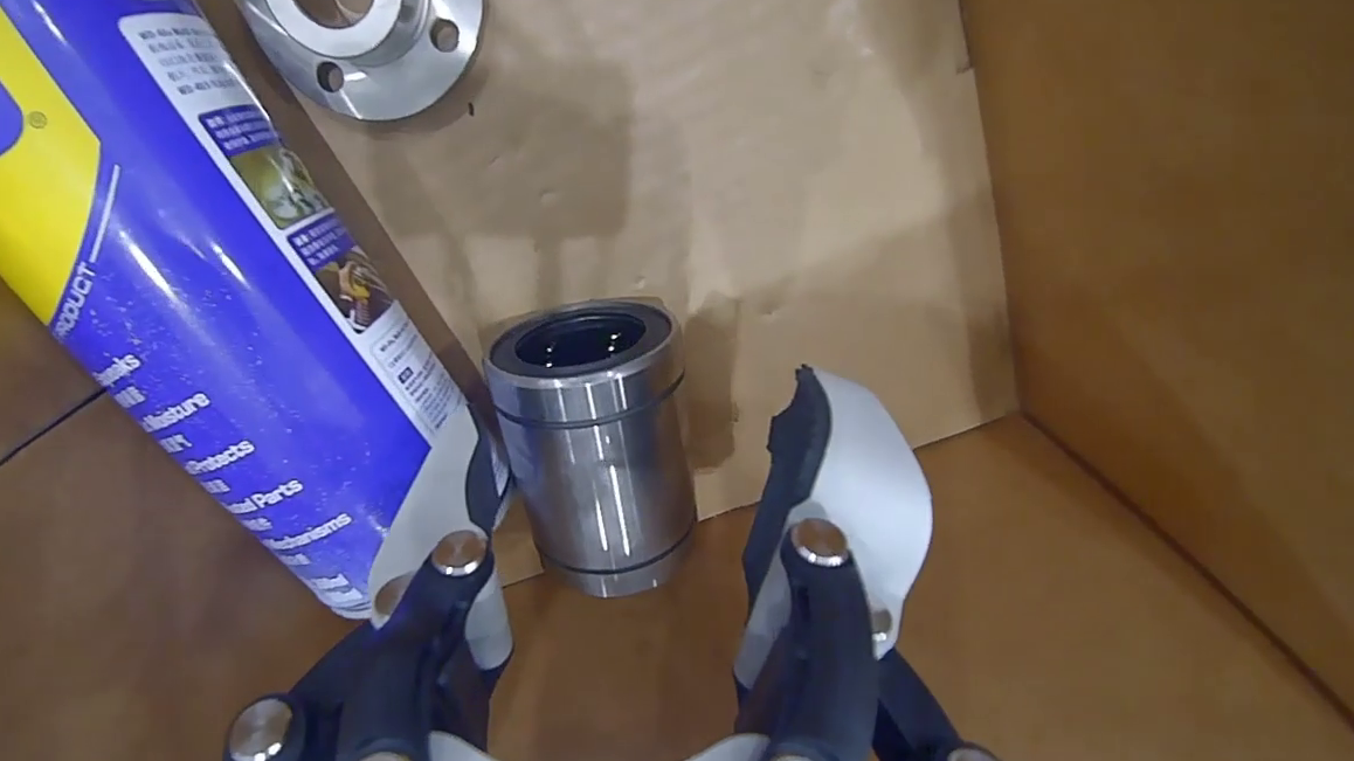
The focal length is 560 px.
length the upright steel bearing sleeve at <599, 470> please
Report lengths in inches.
3.3 inches
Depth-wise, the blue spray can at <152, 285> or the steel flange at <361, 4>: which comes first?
The blue spray can
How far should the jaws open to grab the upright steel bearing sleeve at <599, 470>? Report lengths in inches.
1.8 inches
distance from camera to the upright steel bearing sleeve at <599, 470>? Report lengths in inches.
5.5 inches
